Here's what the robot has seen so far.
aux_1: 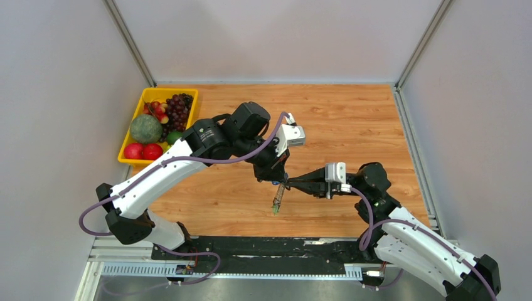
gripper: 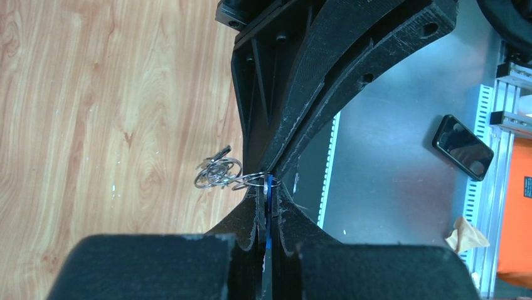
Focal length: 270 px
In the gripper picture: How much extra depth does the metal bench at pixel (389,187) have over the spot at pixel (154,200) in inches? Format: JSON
{"answer_in": 4.7}
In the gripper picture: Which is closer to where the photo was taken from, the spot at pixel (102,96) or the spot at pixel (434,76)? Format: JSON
{"answer": "spot at pixel (102,96)"}
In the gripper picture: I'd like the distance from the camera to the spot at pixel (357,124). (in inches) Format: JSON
{"answer_in": 19.8}
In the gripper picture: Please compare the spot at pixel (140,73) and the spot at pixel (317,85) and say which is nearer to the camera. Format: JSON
{"answer": "spot at pixel (317,85)"}
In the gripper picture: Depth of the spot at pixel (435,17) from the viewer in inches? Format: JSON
{"answer_in": 4.1}
